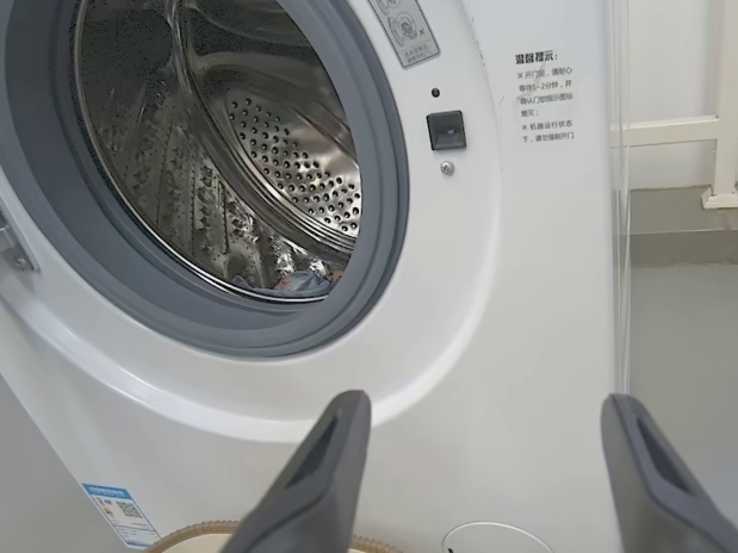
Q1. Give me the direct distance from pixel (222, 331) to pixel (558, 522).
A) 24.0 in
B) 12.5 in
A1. B

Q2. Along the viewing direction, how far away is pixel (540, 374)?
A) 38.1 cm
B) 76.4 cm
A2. A

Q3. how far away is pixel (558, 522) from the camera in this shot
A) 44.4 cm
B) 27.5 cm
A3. A

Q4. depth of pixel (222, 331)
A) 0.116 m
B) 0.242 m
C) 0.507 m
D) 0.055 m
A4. C

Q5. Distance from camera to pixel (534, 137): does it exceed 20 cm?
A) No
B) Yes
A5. B

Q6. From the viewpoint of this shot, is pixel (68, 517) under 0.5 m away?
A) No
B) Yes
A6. A

